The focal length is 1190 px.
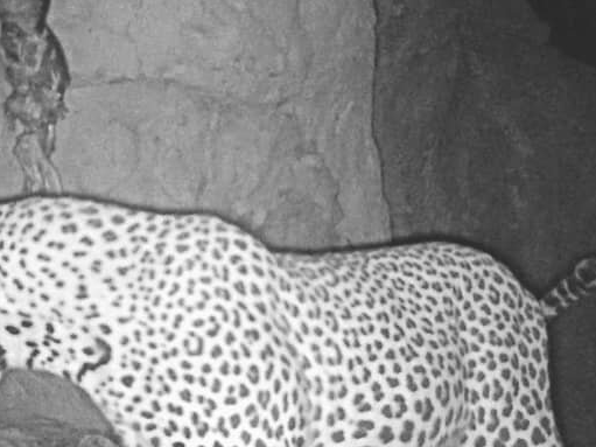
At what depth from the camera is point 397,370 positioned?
7.94 feet

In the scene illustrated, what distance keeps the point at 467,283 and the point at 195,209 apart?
2.40ft

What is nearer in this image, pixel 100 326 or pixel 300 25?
pixel 100 326

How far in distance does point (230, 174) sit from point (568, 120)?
2780mm

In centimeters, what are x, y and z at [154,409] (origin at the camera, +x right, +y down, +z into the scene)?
(-26, 34, 216)

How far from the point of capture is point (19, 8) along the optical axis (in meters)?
2.87

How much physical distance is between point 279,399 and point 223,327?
0.56 ft

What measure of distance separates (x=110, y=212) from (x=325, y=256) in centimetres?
52

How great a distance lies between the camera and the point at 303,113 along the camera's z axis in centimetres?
324

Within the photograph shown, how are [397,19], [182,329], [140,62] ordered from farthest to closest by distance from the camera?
[397,19] > [140,62] > [182,329]

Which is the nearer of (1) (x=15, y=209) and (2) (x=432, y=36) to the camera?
(1) (x=15, y=209)

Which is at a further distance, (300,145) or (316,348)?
(300,145)

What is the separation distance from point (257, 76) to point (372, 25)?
526mm

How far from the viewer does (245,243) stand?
2298 mm

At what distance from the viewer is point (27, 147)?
9.44 feet

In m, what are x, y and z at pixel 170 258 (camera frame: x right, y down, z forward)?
(-0.24, 0.07, 2.21)

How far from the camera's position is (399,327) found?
247 centimetres

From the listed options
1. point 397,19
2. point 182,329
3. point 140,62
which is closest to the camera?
point 182,329

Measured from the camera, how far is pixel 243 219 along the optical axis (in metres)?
3.09

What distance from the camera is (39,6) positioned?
9.43 ft

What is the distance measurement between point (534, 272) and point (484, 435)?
277cm

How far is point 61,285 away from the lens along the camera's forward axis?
2185 millimetres

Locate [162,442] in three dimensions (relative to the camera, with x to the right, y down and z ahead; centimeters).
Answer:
(-25, 40, 217)
